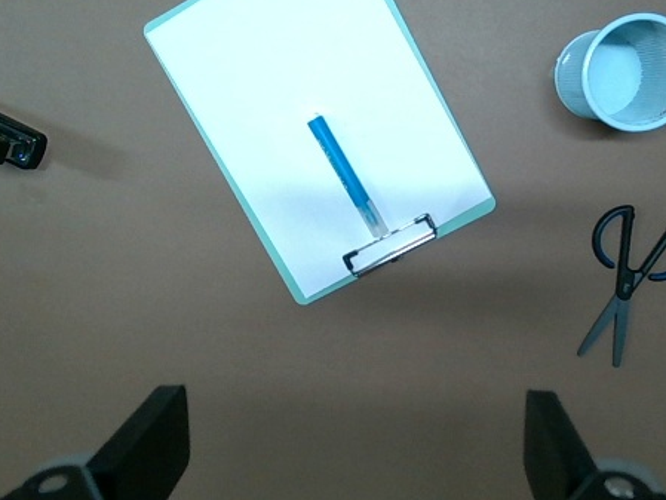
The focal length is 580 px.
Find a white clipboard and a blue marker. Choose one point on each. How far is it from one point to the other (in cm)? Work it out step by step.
White clipboard: pixel (298, 37), depth: about 53.6 cm
Blue marker: pixel (322, 132), depth: about 53.8 cm
Difference in the image plane: about 9.1 cm
Depth difference = 53.8 - 53.6 = 0.2 cm
Total distance = sqrt(difference in the image plane^2 + depth difference^2) = sqrt(9.1^2 + 0.2^2) = 9.1 cm
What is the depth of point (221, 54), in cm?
54.1
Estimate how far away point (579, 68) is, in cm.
46.0
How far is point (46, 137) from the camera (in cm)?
56.0
